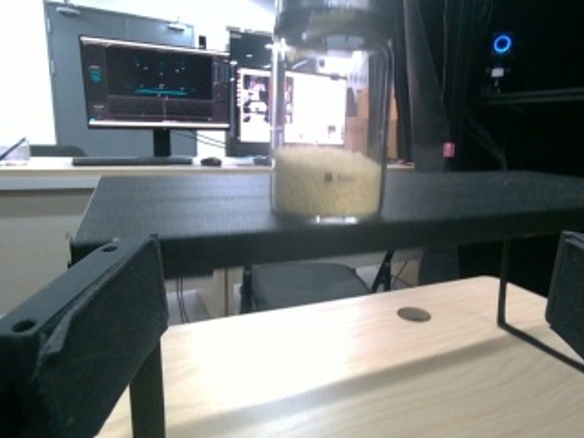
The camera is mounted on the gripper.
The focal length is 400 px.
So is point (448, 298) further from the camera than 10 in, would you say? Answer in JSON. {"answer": true}
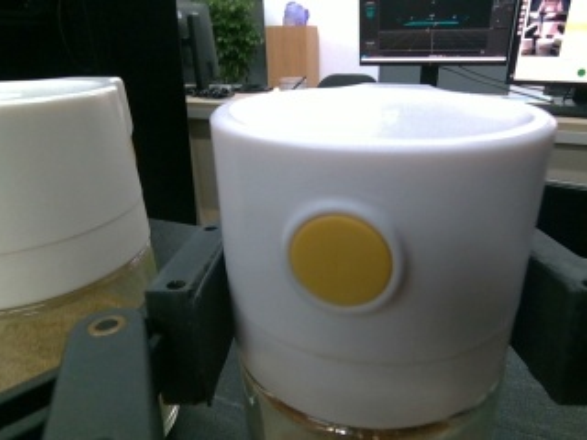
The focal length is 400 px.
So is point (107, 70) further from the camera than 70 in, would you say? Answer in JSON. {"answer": false}
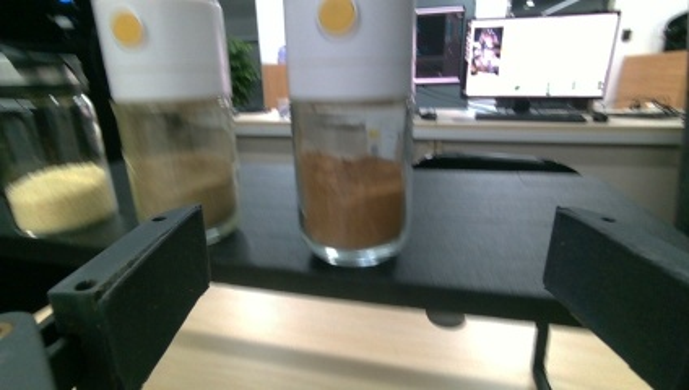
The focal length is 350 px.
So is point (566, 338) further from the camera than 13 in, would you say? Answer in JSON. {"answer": true}
